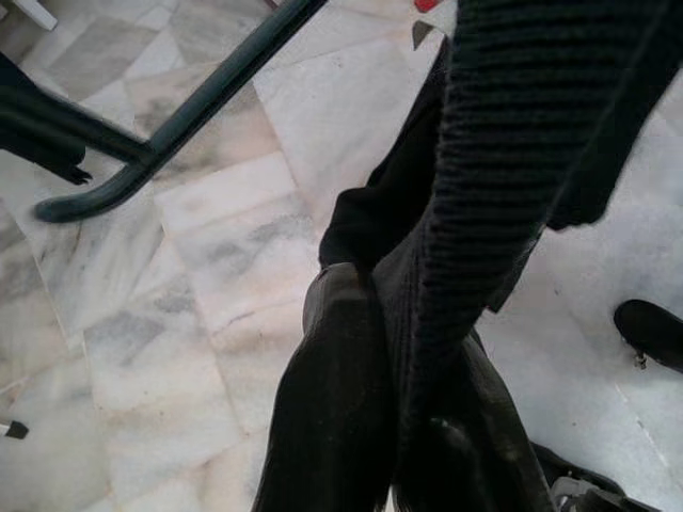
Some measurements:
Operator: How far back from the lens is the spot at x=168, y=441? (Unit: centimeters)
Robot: 77.0 cm from the camera.
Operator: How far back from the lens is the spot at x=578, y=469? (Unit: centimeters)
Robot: 57.2 cm from the camera.
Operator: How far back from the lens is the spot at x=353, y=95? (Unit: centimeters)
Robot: 90.0 cm from the camera.
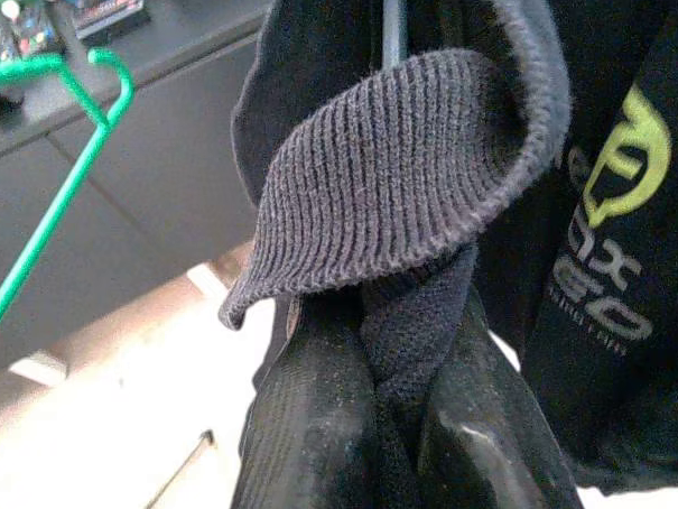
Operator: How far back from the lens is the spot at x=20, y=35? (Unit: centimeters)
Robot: 64.3 cm from the camera.
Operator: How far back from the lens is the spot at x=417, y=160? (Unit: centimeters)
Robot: 6.0 cm from the camera.
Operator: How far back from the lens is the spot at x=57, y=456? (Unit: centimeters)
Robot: 89.9 cm from the camera.
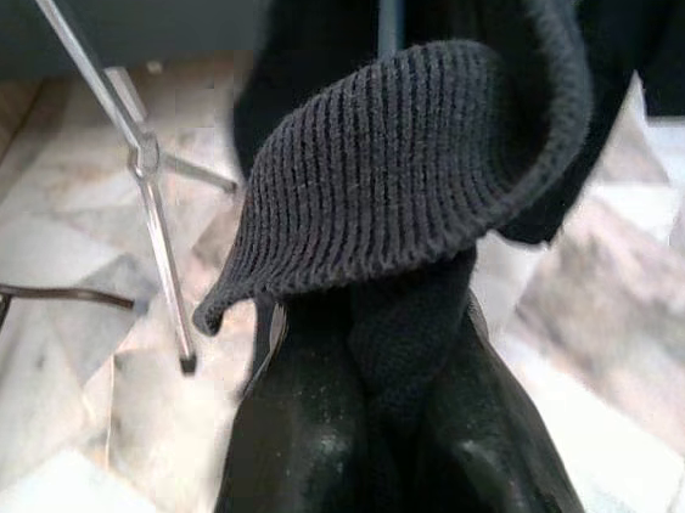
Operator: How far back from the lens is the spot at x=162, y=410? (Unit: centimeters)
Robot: 80.1 cm from the camera.
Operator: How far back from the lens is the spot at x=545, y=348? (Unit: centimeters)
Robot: 80.9 cm from the camera.
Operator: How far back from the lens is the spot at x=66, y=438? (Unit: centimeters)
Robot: 79.1 cm from the camera.
